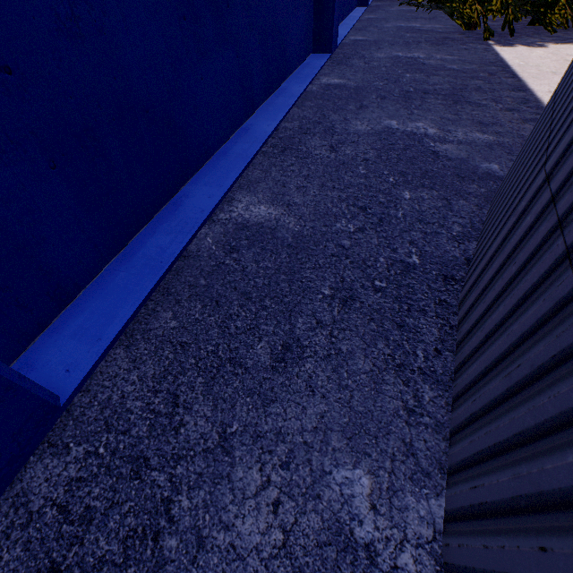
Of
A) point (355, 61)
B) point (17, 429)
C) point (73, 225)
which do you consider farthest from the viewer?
point (355, 61)

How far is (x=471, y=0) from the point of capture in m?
7.76

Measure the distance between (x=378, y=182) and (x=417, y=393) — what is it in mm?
2382

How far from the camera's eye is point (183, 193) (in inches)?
122

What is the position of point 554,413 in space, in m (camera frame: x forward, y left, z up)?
(0.83, -0.77, -0.37)

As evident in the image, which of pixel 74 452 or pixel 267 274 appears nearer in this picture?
pixel 74 452

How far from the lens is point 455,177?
3.22 m

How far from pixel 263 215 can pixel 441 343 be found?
6.31 feet

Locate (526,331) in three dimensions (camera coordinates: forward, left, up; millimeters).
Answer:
(1098, -921, -173)

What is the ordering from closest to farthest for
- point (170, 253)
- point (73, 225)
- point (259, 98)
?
point (73, 225) < point (170, 253) < point (259, 98)

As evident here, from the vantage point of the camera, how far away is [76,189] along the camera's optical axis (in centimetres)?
200

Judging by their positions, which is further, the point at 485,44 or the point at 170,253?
the point at 485,44

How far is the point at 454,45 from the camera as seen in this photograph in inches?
305

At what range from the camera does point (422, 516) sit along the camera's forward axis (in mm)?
1297

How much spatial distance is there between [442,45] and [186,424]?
1073 cm

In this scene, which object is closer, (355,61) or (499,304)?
(499,304)

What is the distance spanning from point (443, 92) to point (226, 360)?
6105mm

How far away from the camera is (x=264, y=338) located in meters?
1.93

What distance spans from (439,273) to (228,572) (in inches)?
87.6

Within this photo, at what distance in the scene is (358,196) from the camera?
3.03 m

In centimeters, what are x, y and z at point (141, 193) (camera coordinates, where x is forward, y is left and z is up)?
(259, 131, 84)

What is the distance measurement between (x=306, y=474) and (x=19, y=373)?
4.94ft

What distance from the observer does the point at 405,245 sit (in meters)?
2.50
